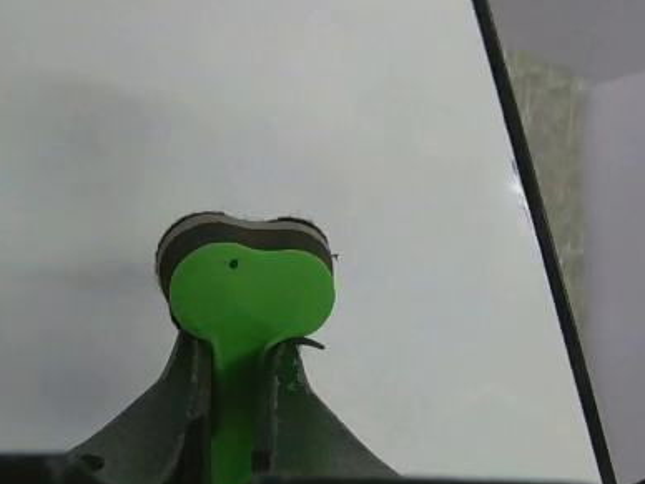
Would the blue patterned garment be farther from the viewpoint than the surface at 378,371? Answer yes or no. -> No blue patterned garment in view, so I can't say.
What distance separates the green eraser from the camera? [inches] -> Close to 4.9 inches.
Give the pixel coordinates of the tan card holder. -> I can't spot any tan card holder.
